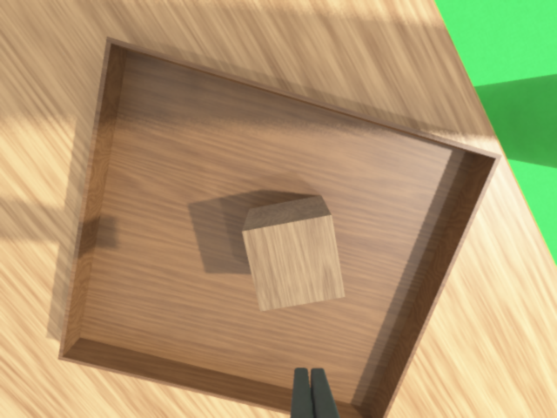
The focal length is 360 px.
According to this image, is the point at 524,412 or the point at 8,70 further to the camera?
the point at 524,412

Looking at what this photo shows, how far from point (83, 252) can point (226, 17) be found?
17.6 centimetres

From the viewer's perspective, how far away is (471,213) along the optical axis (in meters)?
0.224

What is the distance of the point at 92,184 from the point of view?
0.736 ft

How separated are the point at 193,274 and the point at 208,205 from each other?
0.053 metres

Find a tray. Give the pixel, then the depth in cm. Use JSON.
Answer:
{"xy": [190, 250], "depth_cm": 25.4}

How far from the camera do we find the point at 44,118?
235 mm

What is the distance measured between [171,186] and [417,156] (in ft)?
0.541

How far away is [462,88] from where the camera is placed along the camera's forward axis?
22.9cm

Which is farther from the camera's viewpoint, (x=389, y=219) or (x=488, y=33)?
(x=488, y=33)

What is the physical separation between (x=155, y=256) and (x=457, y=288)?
8.68 inches

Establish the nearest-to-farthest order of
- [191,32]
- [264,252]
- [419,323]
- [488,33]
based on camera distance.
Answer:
1. [264,252]
2. [191,32]
3. [419,323]
4. [488,33]

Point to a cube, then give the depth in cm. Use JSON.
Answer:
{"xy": [292, 253], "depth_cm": 20.1}

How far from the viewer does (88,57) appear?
0.226 metres

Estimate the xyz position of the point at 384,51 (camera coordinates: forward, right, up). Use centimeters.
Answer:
(22.4, 6.6, 9.8)

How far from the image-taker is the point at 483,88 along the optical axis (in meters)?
0.440

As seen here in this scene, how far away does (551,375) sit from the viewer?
28.2 cm

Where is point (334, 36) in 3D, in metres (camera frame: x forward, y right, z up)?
(0.222, 0.035, 0.107)

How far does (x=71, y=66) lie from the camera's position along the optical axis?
0.227 meters
